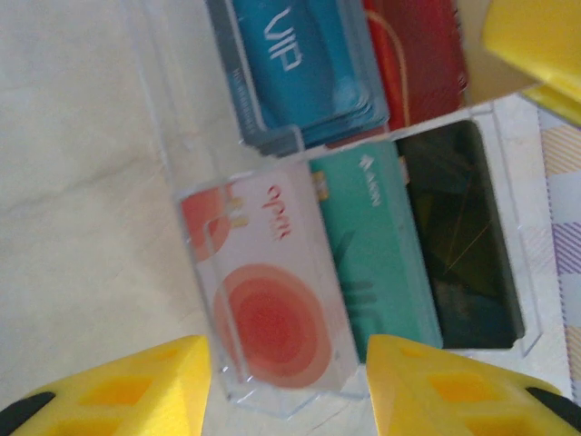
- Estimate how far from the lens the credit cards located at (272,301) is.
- Approximately 14.0 centimetres.
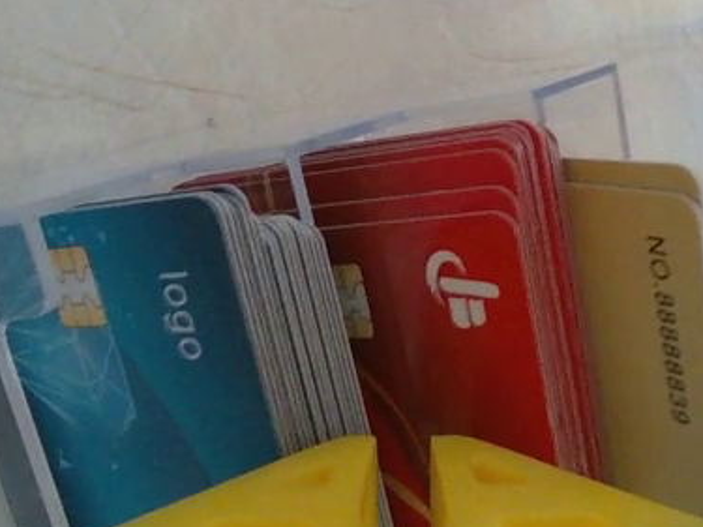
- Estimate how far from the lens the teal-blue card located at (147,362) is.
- Approximately 9.9 centimetres.
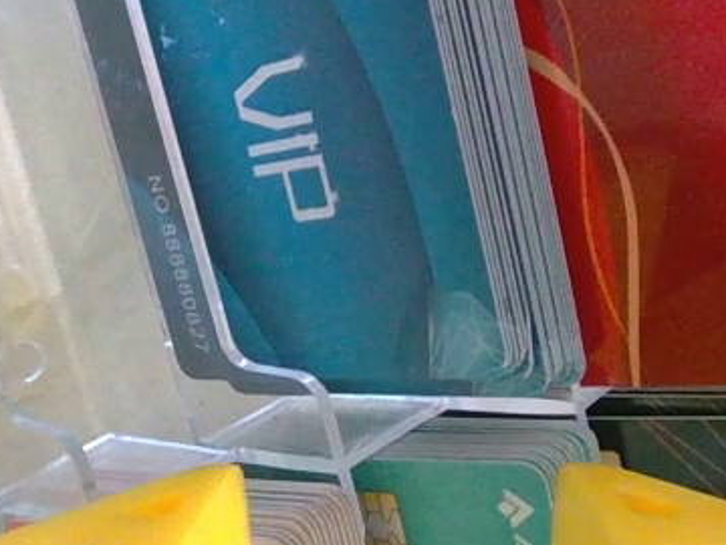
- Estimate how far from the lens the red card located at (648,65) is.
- Approximately 9.0 centimetres.
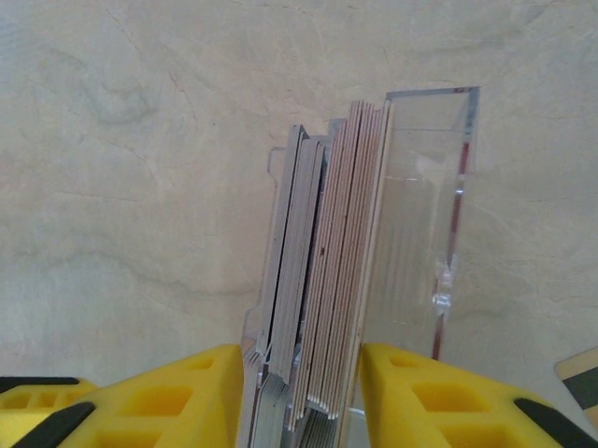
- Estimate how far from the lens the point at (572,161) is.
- Approximately 16.0 centimetres.
